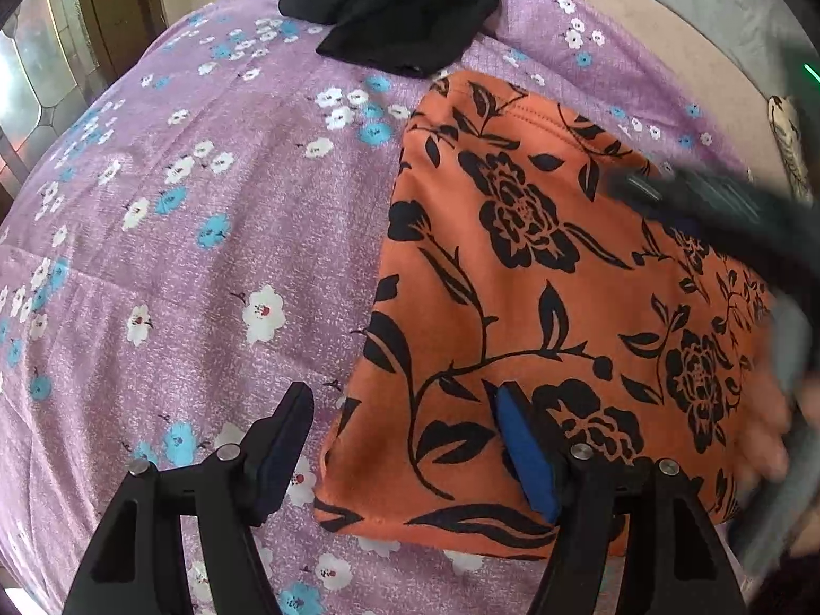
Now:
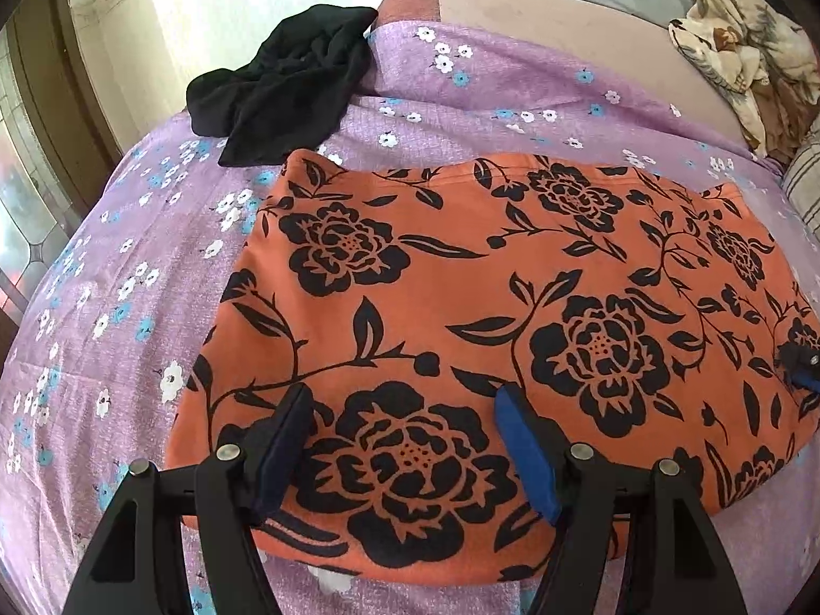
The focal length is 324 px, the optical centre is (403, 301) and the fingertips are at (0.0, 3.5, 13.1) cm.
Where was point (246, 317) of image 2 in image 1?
[437, 273]
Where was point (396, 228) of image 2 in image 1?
[560, 210]
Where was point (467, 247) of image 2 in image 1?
[618, 255]
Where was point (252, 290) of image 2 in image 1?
[428, 234]
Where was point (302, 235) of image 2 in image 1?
[485, 184]
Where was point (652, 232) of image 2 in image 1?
[722, 285]
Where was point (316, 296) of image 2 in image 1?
[505, 267]
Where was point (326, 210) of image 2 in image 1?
[495, 160]
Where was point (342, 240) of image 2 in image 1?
[517, 204]
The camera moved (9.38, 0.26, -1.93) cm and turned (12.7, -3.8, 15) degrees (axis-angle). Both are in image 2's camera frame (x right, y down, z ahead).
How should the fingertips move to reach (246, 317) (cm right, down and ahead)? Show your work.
Match in image 1: (437, 273)
Lens distortion: small
Corrected for the turn = (437, 273) rotated by (-12.7, 3.8, -15) degrees = (460, 334)
Disparity in x = 460 − 246 = 214 px
Pixels from centre = 460 − 403 = 57 px
Depth = (focal length × move right − pixels from centre × move ahead) ÷ disparity = (324 × 9.38 − 57 × (-1.93)) ÷ 214 = (3039.12 − (-110.01)) ÷ 214 = 3149.13 ÷ 214 = 14.7 cm
Right of the camera ≈ -7.8 cm
Down from the camera ≈ 0.8 cm
From the fingertips = (right, down, depth) − fingertips = (-7.8, 0.8, 14.7) − (0.0, 3.5, 13.1) = (-7.8, -2.7, 1.6) cm
Between the fingers? no
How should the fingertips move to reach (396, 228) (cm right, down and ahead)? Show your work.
Match in image 1: (560, 210)
Lens distortion: too large to triangulate
Depth by eye ≈ 18.9 cm
Right of the camera = (x − centre x) × depth ÷ focal length = (396 − 403) × 18.9 ÷ 324 = -0.4 cm
Down from the camera = (y − centre y) × depth ÷ focal length = (228 − 301) × 18.9 ÷ 324 = -4.3 cm
From the fingertips = (right, down, depth) − fingertips = (-0.4, -4.3, 18.9) − (0.0, 3.5, 13.1) = (-0.4, -7.8, 5.8) cm
Between the fingers? no
